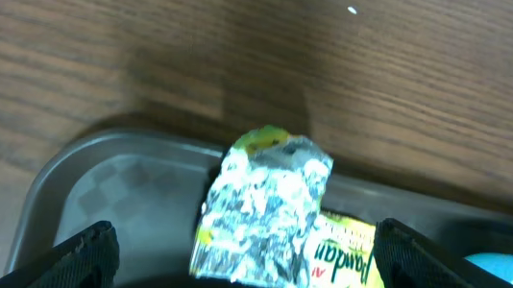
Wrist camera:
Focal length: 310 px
Since the yellow-green packet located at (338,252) won't move, the foil wrapper must go to the right in the image to meet it.
the on-screen vertical direction for getting the foil wrapper to the yellow-green packet is down
